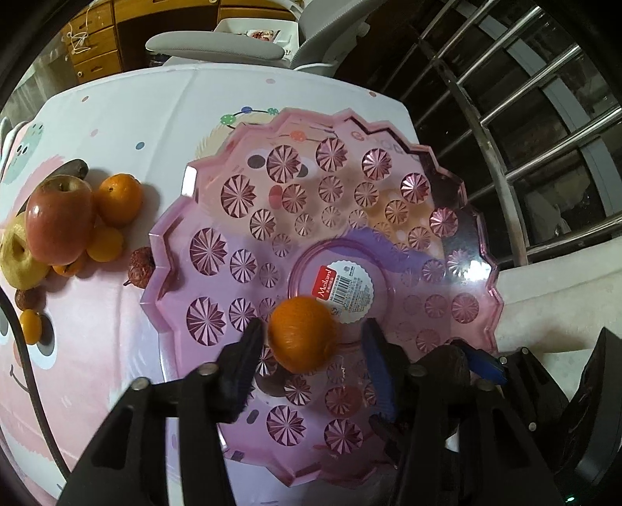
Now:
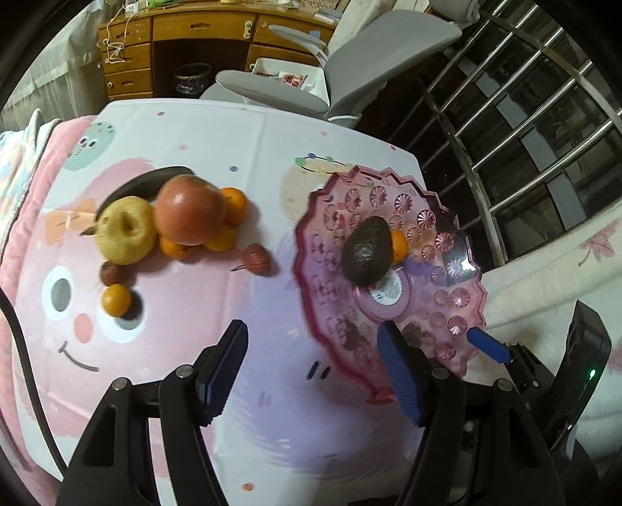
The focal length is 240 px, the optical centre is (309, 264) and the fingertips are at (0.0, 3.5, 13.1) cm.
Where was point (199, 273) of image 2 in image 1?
[95, 289]
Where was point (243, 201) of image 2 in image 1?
[129, 191]
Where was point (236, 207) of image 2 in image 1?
[116, 201]
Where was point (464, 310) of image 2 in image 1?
[469, 328]
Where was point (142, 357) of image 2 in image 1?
[62, 385]
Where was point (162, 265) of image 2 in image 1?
[63, 283]
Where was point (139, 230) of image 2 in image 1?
[28, 252]
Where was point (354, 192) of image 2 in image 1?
[285, 151]
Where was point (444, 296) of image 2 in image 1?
[440, 306]
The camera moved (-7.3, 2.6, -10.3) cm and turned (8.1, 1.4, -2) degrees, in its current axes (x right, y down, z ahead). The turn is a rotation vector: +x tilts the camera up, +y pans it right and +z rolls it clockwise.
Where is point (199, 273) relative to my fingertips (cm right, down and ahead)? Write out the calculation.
In image 1: (95, 289)
Lens distortion: too large to triangulate
Depth by eye ~ 23.9 cm
Right of the camera ~ -11.9 cm
Down from the camera ~ 1.0 cm
From the fingertips = (right, down, depth) - fingertips = (-11.9, 1.0, 23.9) - (0.0, 3.5, 13.1) = (-11.9, -2.5, 10.8) cm
Between the fingers? no
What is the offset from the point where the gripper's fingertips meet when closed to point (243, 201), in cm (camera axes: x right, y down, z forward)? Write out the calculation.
In image 1: (129, 191)
Lens distortion: too large to triangulate
Depth by eye ~ 25.0 cm
Right of the camera ~ -7.3 cm
Down from the camera ~ -6.8 cm
From the fingertips = (right, down, depth) - fingertips = (-7.3, -6.8, 25.0) - (0.0, 3.5, 13.1) = (-7.3, -10.3, 11.9) cm
Between the fingers? no
